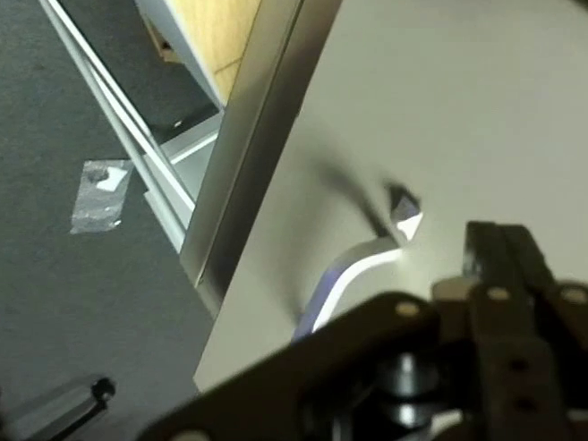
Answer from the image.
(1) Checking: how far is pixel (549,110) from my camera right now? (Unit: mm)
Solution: 221 millimetres.
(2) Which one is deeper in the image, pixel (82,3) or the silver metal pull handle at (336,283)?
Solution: Pixel (82,3).
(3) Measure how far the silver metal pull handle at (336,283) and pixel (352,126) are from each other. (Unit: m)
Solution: 0.076 metres.
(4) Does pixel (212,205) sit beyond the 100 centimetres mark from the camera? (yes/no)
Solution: No.
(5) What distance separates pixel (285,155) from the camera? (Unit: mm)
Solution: 355 millimetres.
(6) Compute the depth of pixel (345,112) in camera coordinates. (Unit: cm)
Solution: 31.2 centimetres.
